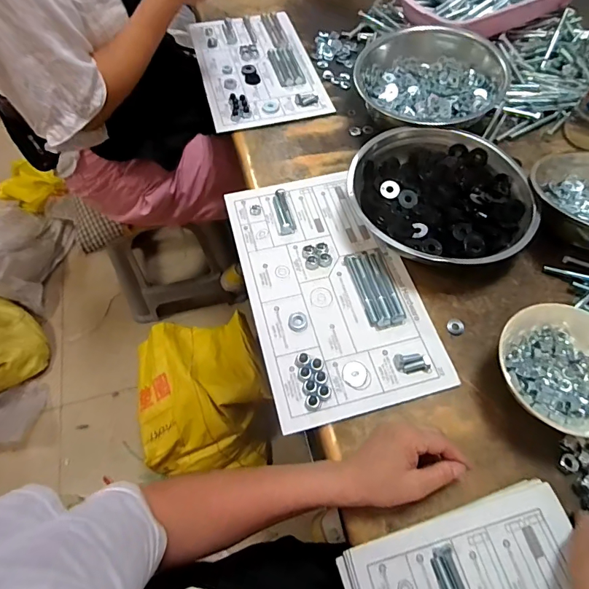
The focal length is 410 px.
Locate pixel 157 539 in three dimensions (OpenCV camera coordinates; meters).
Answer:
(-0.109, 0.194, 0.327)

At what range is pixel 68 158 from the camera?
32.24 inches

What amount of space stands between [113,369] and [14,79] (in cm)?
96.8

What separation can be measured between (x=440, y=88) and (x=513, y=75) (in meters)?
0.156

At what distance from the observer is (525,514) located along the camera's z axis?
427 mm

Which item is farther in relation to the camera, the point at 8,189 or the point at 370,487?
the point at 8,189

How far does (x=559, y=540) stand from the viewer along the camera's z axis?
41.4 cm

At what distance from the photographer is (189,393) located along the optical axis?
1.038 meters

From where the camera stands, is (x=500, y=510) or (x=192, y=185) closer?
(x=500, y=510)

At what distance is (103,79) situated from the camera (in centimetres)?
64.0

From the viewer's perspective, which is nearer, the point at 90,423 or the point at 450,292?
the point at 450,292

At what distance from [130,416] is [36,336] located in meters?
0.440

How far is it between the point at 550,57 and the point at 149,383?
44.68 inches

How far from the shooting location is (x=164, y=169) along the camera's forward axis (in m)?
0.856

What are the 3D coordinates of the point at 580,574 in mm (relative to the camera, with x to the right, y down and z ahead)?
(246, 241, 353)

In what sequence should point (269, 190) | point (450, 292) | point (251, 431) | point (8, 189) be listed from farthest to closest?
point (8, 189) → point (251, 431) → point (269, 190) → point (450, 292)

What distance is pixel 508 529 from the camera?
1.380 feet

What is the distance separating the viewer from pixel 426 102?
0.754 m

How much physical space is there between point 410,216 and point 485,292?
157mm

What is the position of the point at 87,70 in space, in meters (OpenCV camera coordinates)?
(-0.301, -0.327, 0.599)

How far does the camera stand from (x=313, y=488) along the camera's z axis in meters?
0.403

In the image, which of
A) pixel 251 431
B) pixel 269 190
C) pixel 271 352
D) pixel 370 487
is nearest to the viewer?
pixel 370 487

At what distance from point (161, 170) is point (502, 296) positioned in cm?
68.1
